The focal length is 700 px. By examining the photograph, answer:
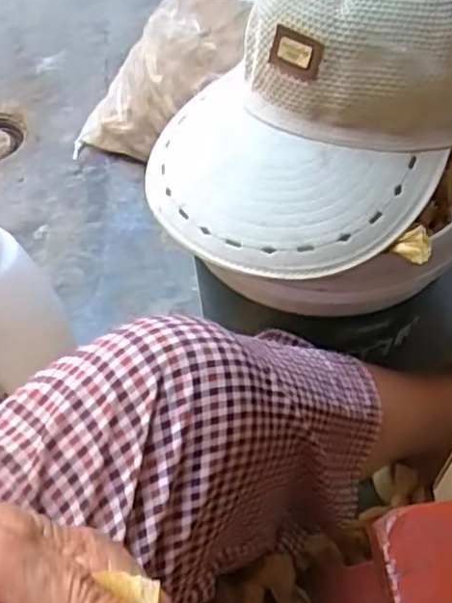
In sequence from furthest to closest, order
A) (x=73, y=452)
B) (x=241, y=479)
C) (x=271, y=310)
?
(x=271, y=310) → (x=241, y=479) → (x=73, y=452)

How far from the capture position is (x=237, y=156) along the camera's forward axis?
534mm

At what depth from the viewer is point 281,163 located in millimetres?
516

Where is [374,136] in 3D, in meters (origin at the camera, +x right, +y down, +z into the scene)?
(0.110, -0.122, 0.517)

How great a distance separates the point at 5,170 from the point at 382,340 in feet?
2.166

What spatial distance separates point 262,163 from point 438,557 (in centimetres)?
35.0

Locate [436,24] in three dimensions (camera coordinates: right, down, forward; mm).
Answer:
(150, -198, 501)

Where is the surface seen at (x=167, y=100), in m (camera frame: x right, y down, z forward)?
(-0.069, -0.237, 0.835)

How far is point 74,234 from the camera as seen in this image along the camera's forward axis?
2.941 ft

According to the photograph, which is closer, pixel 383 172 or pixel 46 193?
pixel 383 172

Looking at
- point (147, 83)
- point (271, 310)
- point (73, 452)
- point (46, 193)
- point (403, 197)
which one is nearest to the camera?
point (73, 452)

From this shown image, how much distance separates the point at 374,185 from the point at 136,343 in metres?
0.238

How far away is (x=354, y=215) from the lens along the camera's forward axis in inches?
19.77

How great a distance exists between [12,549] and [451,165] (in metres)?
0.485

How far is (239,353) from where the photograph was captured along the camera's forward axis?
0.382 meters

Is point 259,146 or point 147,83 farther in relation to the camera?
point 147,83

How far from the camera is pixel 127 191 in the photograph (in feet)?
2.980

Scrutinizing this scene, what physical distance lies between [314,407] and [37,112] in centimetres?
81.7

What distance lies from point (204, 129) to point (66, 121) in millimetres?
523

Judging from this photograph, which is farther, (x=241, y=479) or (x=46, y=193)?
(x=46, y=193)

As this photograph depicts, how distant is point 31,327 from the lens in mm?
579

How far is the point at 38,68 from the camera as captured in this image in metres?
1.149

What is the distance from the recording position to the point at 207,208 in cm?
52.5
